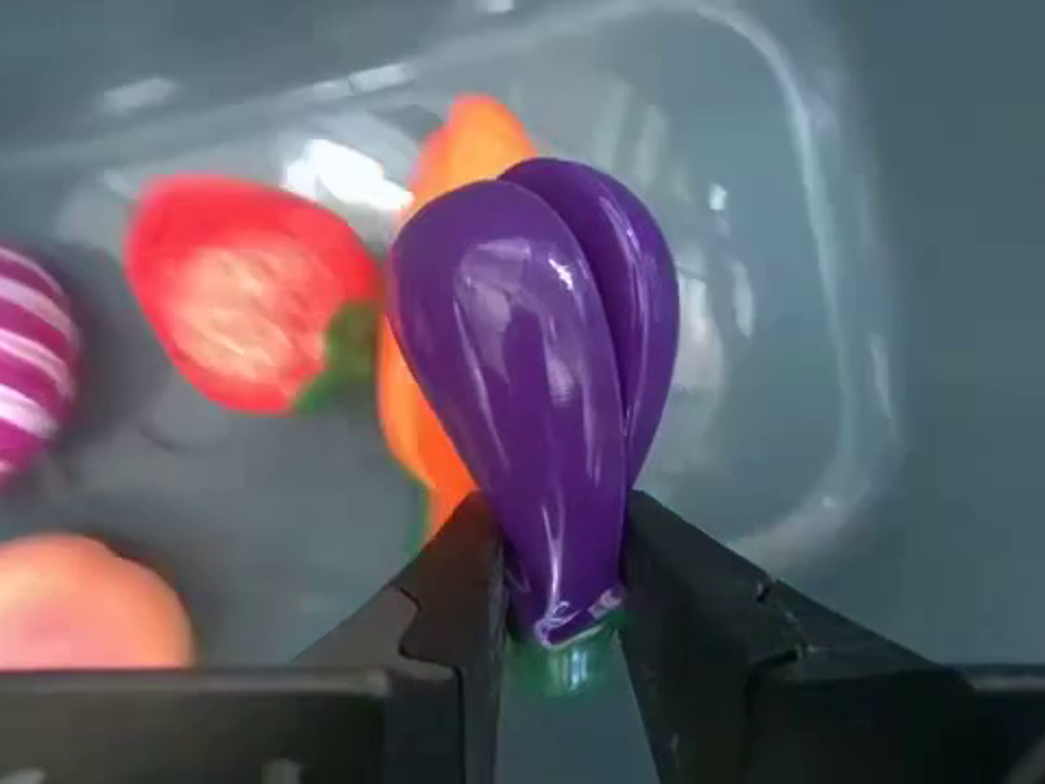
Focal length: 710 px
Q: Could a parallel gripper set to 5.5 centimeters close around the purple eggplant at x=495, y=305? Answer yes or no.
A: yes
Q: how long is the purple eggplant at x=495, y=305
In cm, please. Leave out the unit.
A: 6
